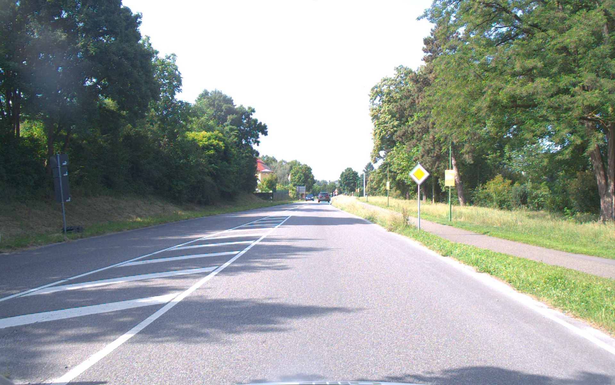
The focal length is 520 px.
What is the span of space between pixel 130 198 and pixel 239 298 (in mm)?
28932

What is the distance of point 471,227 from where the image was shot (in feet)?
77.1

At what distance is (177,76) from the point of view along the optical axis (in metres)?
41.1

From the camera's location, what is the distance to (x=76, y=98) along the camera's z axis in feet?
85.0

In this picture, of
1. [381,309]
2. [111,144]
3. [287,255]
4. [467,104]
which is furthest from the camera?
[111,144]

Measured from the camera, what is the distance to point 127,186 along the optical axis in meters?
35.7

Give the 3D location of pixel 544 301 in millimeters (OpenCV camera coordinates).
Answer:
(3483, 1610, 7782)

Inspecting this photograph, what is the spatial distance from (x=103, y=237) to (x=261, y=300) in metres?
14.0

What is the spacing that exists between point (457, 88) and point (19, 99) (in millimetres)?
21355

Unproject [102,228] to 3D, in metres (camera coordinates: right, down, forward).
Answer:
(-9.44, 1.68, 23.25)

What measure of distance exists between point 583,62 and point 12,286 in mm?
21985

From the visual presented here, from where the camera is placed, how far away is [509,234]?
1927 cm

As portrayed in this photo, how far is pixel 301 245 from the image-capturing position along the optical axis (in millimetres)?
15379

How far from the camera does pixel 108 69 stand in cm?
2493

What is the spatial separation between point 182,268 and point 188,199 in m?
34.3

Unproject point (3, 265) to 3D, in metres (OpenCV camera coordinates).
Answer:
(-7.10, 1.66, 11.88)

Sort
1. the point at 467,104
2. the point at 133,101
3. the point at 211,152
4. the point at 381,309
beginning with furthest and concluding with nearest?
1. the point at 211,152
2. the point at 133,101
3. the point at 467,104
4. the point at 381,309

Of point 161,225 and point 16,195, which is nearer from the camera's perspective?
point 16,195

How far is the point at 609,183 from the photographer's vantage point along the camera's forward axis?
24.4m

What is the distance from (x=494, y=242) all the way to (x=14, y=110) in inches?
863

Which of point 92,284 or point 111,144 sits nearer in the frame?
point 92,284

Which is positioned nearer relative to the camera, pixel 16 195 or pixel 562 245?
pixel 562 245

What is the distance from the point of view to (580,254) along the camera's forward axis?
45.1 ft
